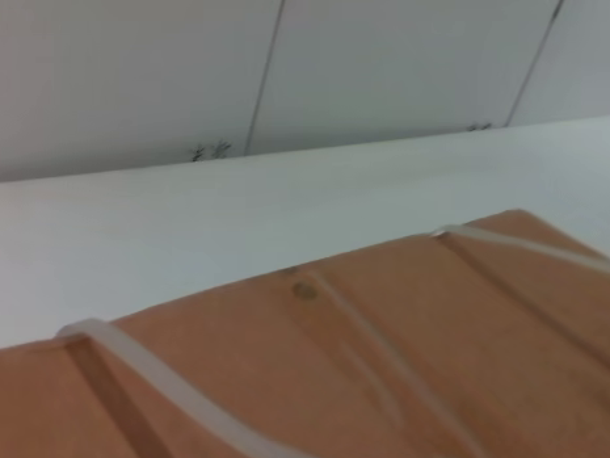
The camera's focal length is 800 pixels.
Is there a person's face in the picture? No, there is no face in the picture.
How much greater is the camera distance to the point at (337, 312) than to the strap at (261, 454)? Roughly 13.9 cm.
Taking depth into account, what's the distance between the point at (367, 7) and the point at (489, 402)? Roughly 44.4 cm.
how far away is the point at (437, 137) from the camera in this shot Roughly 98.2 cm.
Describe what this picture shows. A brown, cardboard-like object with pale strips across it sits in front of a white surface, with pale panels behind.
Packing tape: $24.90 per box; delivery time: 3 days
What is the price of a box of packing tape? A box of packing tape costs $24.90.
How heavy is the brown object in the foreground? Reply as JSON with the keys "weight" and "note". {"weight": null, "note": "The weight can't be told from the photo."}
